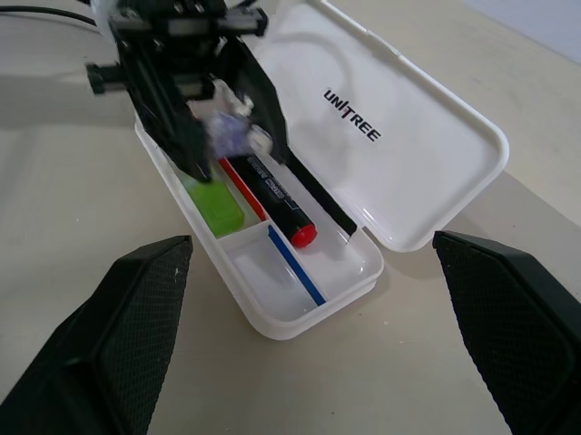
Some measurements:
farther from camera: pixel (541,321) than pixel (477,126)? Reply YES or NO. NO
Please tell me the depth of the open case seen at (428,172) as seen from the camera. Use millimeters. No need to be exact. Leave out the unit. 226
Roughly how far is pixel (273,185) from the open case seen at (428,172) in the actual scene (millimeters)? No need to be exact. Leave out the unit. 99
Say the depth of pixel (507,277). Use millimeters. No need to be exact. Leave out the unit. 70
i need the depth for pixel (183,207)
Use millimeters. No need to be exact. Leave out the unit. 228
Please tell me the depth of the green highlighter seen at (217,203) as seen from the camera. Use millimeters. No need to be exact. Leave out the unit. 229
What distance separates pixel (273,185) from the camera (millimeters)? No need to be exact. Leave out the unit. 240
